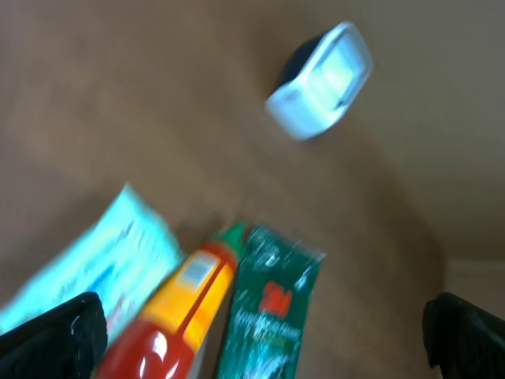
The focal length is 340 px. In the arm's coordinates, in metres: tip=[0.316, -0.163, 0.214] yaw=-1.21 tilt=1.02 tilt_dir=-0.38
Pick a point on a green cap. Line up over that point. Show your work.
Green cap: at (230, 237)
Going straight down, the gripper lands at: (47, 284)
Offset right in the image ~ 0.159 m
Offset up in the image ~ 0.044 m
Image right, in the arm's axes = (cos(yaw), sin(yaw)) = (cos(-1.21), sin(-1.21)) = (0.353, -0.936)
Image up, in the arm's axes = (-sin(yaw), cos(yaw)) = (0.936, 0.353)
Move = offset right * image right + offset up * image up = 0.159 * (0.353, -0.936) + 0.044 * (0.936, 0.353) = (0.097, -0.133) m
New position = tip + move = (0.316, -0.163) + (0.097, -0.133) = (0.413, -0.296) m
Distance to move = sqrt(0.097**2 + (-0.133)**2) = 0.165 m
Lined up before the move (within 0.02 m)? 0.165 >= 0.02, so no
